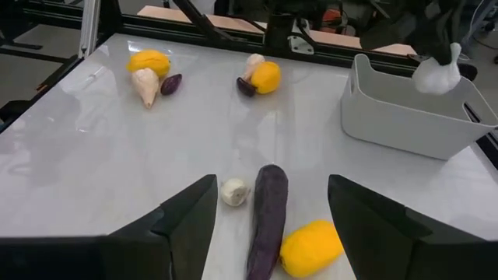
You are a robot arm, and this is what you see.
Printed on a clear overhead transparency and flipped over, which side of the yellow fruit seen at (x=311, y=247) would the small white bulb seen at (x=233, y=190) show up on, right or left?
Right
With image x growing to the right, if the target is the yellow fruit seen at (x=311, y=247) and the gripper is at the small white bulb seen at (x=233, y=190), is the error (target x minus gripper x) positive or negative?
Positive
With a gradient filter shading the lower part of the frame, which of the yellow fruit seen at (x=311, y=247) or the small white bulb seen at (x=233, y=190) receives heavier shading?
The yellow fruit
